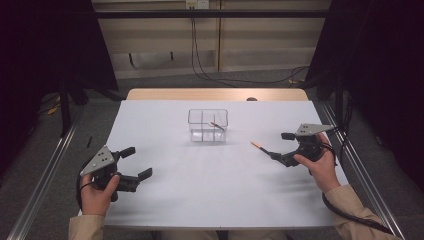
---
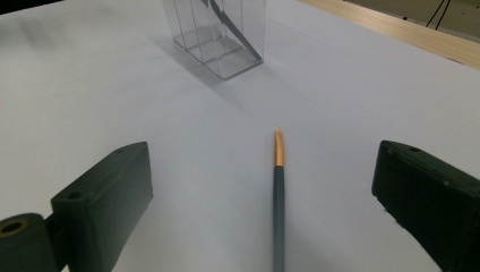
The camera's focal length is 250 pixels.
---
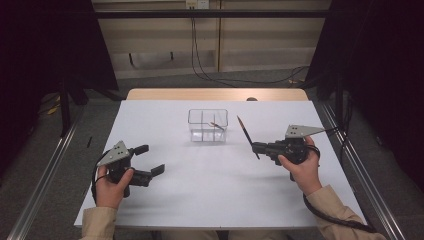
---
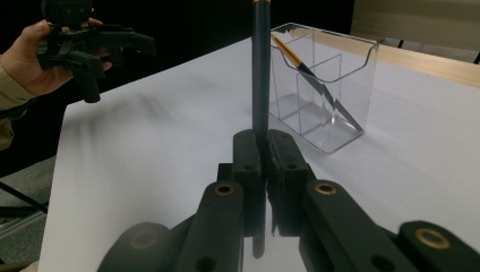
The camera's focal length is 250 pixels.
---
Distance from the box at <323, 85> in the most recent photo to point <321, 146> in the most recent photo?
Approximately 7.4 cm.
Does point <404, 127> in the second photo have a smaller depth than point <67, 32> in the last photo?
Yes.
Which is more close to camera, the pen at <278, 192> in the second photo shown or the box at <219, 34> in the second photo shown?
The pen.
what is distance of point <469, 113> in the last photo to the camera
Approximately 26.0 cm.
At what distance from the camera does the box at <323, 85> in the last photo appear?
Approximately 20.9 cm.
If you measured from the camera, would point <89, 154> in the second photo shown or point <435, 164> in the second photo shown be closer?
Point <435, 164> in the second photo shown.
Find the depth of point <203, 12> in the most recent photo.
Approximately 82.1 cm.
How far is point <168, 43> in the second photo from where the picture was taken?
Approximately 32.3 cm.
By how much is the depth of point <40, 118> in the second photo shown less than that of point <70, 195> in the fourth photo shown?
4.7 cm.
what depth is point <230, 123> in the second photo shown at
Approximately 22.0 cm.
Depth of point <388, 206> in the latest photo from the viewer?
Approximately 19.9 cm.
